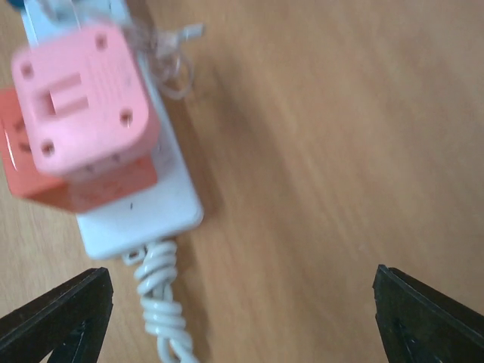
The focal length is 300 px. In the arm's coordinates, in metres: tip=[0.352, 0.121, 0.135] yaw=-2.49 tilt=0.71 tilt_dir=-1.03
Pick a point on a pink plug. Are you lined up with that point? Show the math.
Pink plug: at (91, 119)
Going straight down, the gripper lands at: (225, 269)
Offset right in the image ≈ -0.062 m
Offset up in the image ≈ 0.065 m
Image right, in the arm's axes = (cos(yaw), sin(yaw)) = (cos(-2.49), sin(-2.49)) = (-0.795, -0.606)
Image up, in the arm's axes = (-sin(yaw), cos(yaw)) = (0.606, -0.795)
Move = offset right × image right + offset up × image up = -0.062 × (-0.795, -0.606) + 0.065 × (0.606, -0.795) = (0.089, -0.014) m
Target = tip + move = (0.352, 0.121) + (0.089, -0.014) = (0.441, 0.107) m
Distance to move = √(0.089² + (-0.014)²) = 0.090 m
Lined up (within 0.02 m)? 0.090 ≥ 0.02, so no
